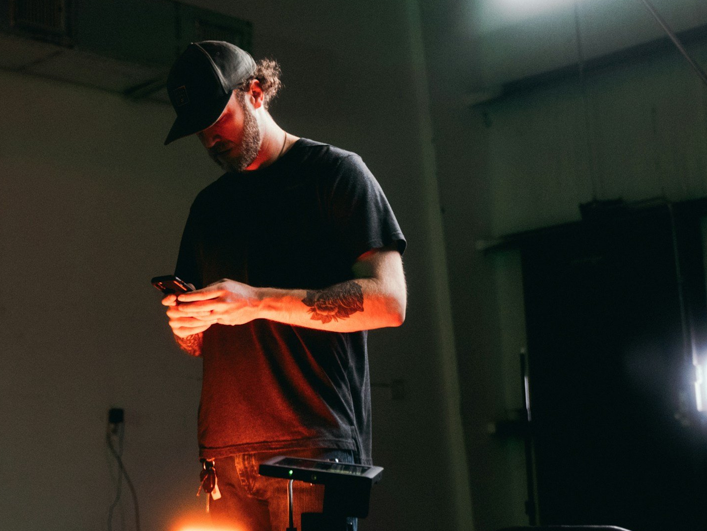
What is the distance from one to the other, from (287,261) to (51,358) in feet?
8.66

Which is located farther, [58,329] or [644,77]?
[644,77]

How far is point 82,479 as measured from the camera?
13.4 feet

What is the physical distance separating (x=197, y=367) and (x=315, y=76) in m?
2.02

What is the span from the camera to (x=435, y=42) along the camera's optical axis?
6296 millimetres

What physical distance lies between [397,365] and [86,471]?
7.25ft

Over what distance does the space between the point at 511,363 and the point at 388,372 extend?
1.00 meters

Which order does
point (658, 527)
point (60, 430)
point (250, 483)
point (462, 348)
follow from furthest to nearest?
point (462, 348)
point (658, 527)
point (60, 430)
point (250, 483)

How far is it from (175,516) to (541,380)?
2.51 metres

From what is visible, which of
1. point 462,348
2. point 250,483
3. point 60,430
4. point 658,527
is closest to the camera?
point 250,483

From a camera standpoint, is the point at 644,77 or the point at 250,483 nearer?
the point at 250,483

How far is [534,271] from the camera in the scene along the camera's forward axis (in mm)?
5869

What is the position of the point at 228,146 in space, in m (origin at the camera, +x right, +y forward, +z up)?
(-0.27, 1.92, 0.26)

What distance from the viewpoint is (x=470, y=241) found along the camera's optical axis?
20.4 ft

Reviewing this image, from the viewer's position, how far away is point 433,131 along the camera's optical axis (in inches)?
243

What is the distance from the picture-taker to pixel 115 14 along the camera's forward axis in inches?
155

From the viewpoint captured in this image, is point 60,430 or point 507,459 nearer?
point 60,430

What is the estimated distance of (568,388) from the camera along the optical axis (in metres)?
5.56

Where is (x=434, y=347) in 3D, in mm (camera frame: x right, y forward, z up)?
(530, 5940, -545)

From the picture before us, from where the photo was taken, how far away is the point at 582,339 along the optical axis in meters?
5.55

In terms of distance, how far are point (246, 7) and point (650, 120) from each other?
2557 millimetres

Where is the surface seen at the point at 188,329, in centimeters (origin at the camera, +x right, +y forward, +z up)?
(-32, 171, -12)

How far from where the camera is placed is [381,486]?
5456 millimetres
